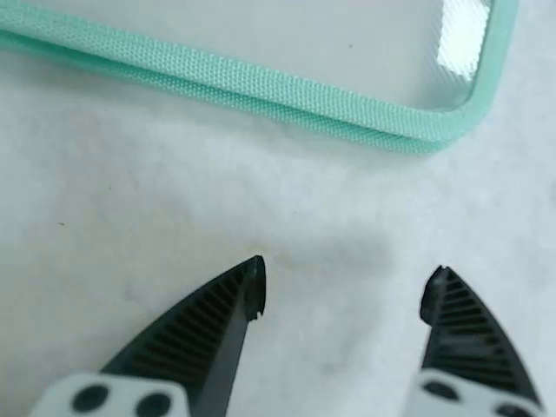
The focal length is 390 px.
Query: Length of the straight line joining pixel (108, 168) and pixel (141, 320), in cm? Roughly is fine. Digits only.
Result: 7
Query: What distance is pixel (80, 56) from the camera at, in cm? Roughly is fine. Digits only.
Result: 16
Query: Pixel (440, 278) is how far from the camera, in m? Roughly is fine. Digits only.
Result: 0.12
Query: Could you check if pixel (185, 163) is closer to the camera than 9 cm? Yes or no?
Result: no
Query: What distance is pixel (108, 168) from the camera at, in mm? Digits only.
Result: 168
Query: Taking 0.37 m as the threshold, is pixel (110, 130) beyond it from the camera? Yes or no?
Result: no
